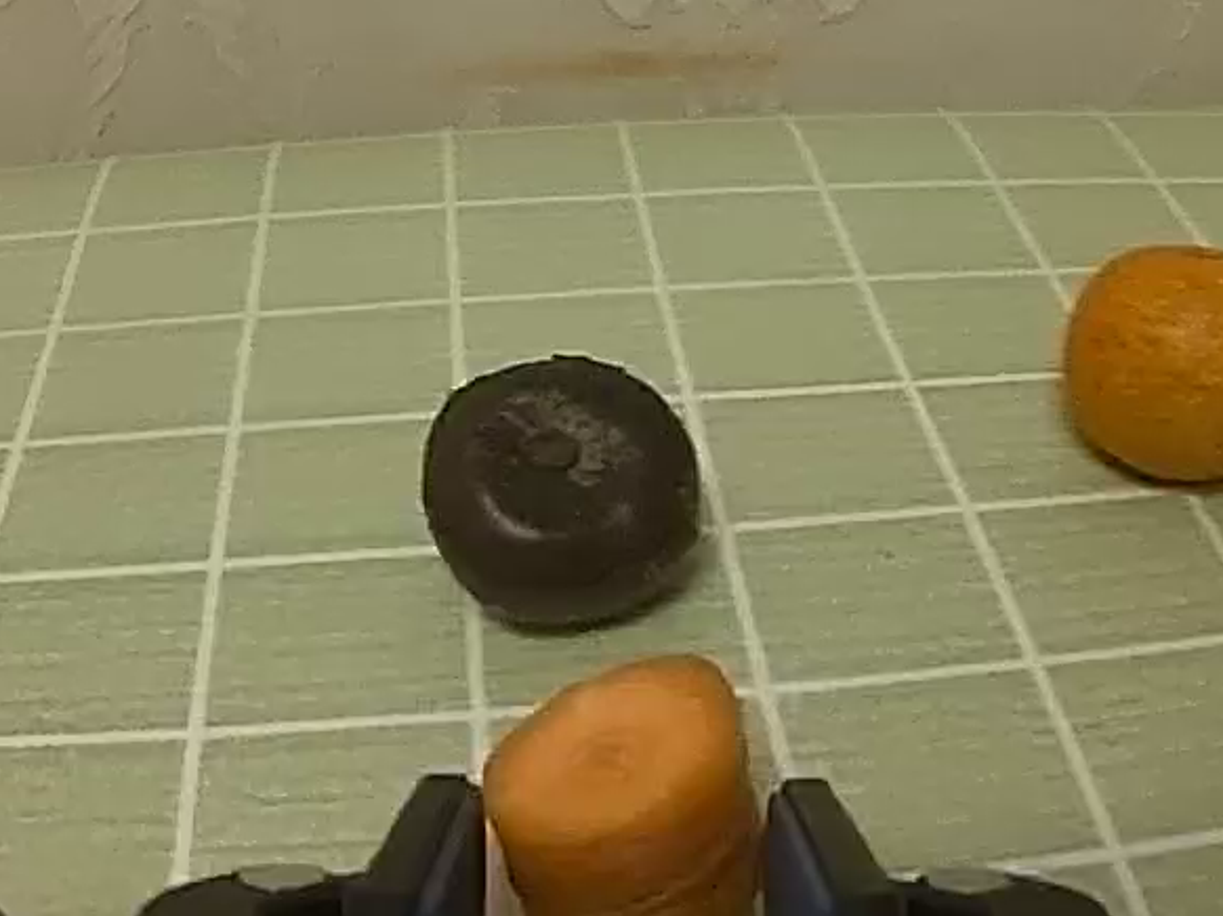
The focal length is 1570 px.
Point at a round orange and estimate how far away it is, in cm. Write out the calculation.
Pixel: (1188, 349)
Edge pixels: (1185, 246), (1185, 482)
Size in pixels = 482 − 246 = 236 px
Actual size ≈ 3.7 cm
Distance = focal length × actual size ÷ size in pixels = 1570 × 3.7 ÷ 236 = 24.6 cm
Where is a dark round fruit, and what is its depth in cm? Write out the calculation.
Pixel: (557, 471)
Edge pixels: (429, 524), (697, 462)
Size in pixels = √((697 − 429)² + (524 − 462)²) = 275 px
Actual size ≈ 3.8 cm
Distance = focal length × actual size ÷ size in pixels = 1570 × 3.8 ÷ 275 = 21.7 cm
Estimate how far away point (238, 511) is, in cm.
24.0
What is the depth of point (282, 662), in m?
0.213
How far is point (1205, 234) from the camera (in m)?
0.316
